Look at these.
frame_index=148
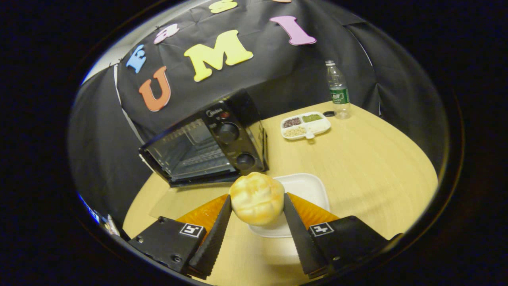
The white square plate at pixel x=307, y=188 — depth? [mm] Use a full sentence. The estimated depth of the white square plate at pixel x=307, y=188 from the camera is 208mm.
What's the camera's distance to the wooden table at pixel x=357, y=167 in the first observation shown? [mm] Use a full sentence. The z-distance from the camera to the wooden table at pixel x=357, y=167 in the first observation shown is 195mm.
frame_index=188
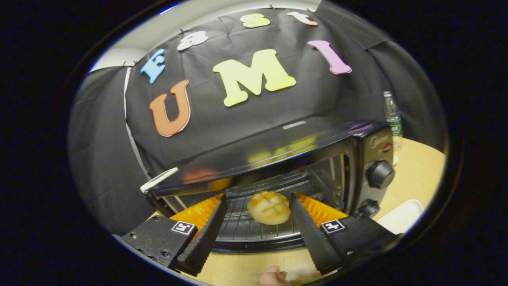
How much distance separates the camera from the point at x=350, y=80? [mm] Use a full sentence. The z-distance from the camera to the point at x=350, y=80 is 451mm.
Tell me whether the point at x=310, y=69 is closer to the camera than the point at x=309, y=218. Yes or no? no
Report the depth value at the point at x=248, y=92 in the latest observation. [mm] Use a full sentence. Seen from the camera, the point at x=248, y=92 in the latest observation lies at a depth of 524mm.
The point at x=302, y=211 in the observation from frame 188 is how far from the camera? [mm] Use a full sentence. The z-distance from the camera to the point at x=302, y=211 in the observation from frame 188 is 96mm.
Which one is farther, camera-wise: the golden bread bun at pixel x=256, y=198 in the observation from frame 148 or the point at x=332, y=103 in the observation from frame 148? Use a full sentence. Comparing how far the golden bread bun at pixel x=256, y=198 in the observation from frame 148 and the point at x=332, y=103 in the observation from frame 148 are from the camera, the farther is the point at x=332, y=103 in the observation from frame 148.
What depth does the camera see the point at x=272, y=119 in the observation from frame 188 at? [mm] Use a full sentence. Measured from the camera, the point at x=272, y=119 in the observation from frame 188 is 535mm away.
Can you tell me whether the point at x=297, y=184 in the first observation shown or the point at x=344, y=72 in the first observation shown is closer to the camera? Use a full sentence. Between the point at x=297, y=184 in the first observation shown and the point at x=344, y=72 in the first observation shown, the one that comes first in depth is the point at x=297, y=184 in the first observation shown.
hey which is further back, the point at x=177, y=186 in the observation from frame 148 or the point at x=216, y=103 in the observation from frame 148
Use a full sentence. Depth comparison of the point at x=177, y=186 in the observation from frame 148 and the point at x=216, y=103 in the observation from frame 148: the farther is the point at x=177, y=186 in the observation from frame 148.
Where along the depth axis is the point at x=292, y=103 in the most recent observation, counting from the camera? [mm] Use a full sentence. The distance between the lens and the point at x=292, y=103 in the most recent observation is 519mm.
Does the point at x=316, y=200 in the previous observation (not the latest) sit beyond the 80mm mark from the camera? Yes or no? yes
